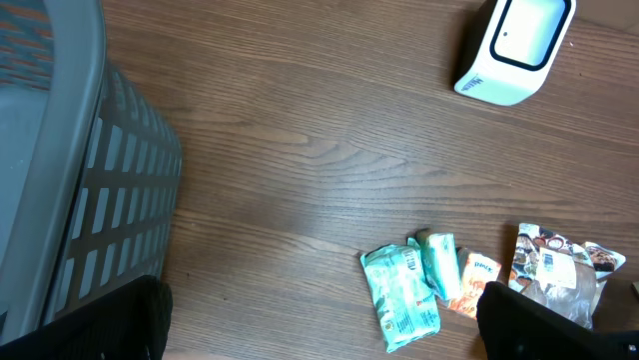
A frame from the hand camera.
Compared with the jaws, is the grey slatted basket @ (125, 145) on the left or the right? My answer: left.
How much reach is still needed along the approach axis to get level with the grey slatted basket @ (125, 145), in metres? Around 0.119 metres to go.
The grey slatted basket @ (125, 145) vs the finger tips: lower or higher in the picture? In the picture, the grey slatted basket @ (125, 145) appears higher than the finger tips.
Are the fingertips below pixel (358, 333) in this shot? No.
